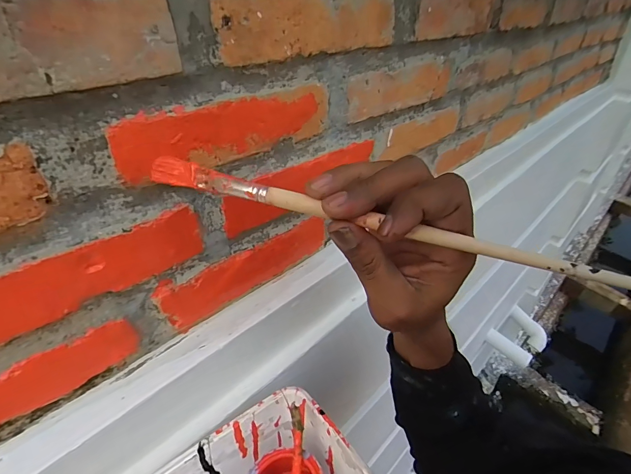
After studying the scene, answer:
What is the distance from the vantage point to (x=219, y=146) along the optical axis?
250 mm

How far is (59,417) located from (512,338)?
180.1cm

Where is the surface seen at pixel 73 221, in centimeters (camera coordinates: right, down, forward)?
(-13.4, -0.9, 21.9)

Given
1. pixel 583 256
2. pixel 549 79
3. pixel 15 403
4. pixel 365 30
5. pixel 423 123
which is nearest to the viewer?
pixel 15 403

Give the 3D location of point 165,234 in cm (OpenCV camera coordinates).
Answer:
(-9.8, -0.2, 25.3)

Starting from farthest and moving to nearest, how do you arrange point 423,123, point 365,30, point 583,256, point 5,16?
1. point 583,256
2. point 423,123
3. point 365,30
4. point 5,16

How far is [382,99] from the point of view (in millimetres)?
335

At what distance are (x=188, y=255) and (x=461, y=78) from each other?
0.366m

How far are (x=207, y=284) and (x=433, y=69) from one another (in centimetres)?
30.7

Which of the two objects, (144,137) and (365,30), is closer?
(144,137)

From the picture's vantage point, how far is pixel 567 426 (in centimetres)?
142.3

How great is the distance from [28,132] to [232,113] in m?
0.104

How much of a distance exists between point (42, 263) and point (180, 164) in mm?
89

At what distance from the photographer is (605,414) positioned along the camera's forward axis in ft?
4.497

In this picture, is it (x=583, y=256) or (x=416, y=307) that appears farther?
(x=583, y=256)

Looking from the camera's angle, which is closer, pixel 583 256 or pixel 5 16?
pixel 5 16

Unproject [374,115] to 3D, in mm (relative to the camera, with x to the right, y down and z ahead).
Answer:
(58, -116, 338)

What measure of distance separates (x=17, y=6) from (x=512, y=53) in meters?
0.533

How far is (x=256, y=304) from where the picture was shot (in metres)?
0.331

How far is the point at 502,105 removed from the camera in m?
0.532

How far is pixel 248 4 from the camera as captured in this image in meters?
0.218

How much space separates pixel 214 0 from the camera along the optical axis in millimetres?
208

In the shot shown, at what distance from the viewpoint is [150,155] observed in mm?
223
